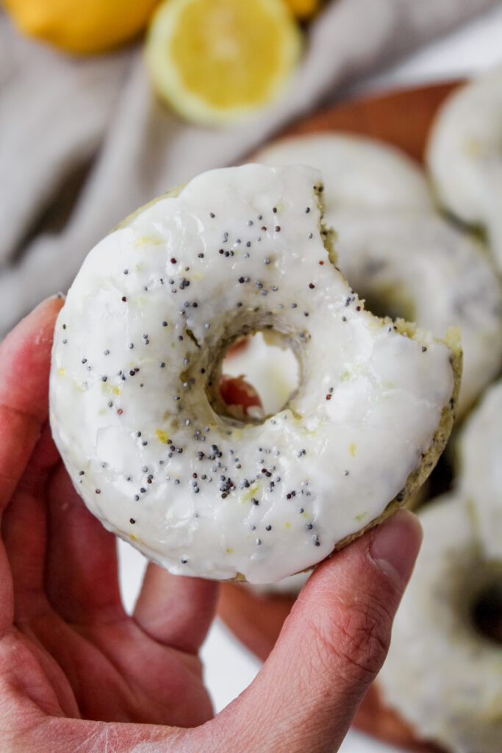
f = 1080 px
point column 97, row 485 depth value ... 8.3 inches
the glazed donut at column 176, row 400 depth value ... 8.2 inches
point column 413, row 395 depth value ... 8.0 inches
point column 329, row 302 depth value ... 8.3 inches
